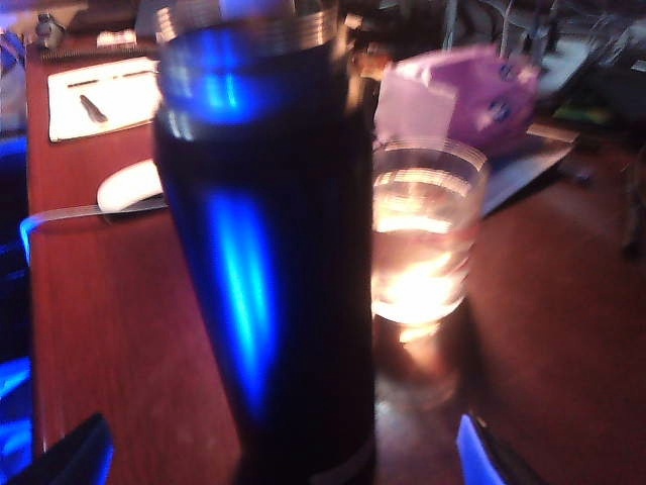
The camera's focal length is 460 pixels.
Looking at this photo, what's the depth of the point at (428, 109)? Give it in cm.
The point at (428, 109) is at a depth of 40.8 centimetres.

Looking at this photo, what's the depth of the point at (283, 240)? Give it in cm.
The point at (283, 240) is at a depth of 12.1 centimetres.

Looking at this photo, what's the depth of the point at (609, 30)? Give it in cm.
The point at (609, 30) is at a depth of 70.3 centimetres.

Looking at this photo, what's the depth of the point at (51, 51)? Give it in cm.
The point at (51, 51) is at a depth of 94.5 centimetres.

